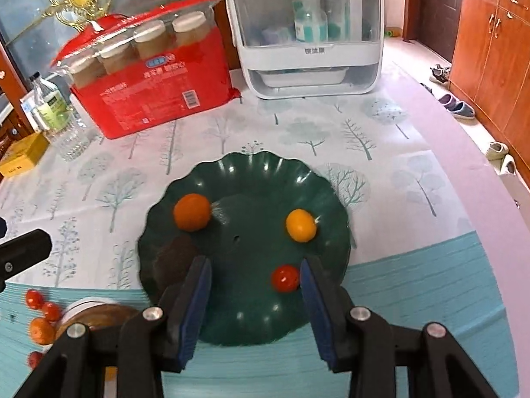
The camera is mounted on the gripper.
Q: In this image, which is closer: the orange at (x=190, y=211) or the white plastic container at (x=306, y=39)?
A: Going with the orange.
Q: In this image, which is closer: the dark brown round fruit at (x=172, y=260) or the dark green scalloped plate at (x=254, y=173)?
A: Going with the dark brown round fruit.
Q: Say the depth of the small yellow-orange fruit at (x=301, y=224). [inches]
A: I'd estimate 10.7 in.
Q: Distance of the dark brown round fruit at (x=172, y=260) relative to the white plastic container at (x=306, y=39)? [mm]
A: Just about 373 mm.
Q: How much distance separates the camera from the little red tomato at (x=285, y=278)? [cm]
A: Around 24.3 cm.
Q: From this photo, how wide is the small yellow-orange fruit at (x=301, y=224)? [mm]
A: I'd say 32 mm.
